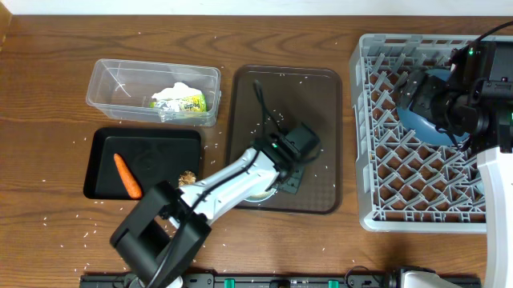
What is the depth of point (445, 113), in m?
0.552
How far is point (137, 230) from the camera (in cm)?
45.8
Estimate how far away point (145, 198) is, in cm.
45.4
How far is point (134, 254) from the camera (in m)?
0.460
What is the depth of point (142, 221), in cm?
45.6
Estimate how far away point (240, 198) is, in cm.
54.3
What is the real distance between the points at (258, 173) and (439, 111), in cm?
29.6
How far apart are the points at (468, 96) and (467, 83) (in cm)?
2.4
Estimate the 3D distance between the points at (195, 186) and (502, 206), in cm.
36.7
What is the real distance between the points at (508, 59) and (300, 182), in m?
0.428
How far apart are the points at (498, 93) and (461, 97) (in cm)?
5.9
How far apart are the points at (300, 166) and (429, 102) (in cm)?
28.7
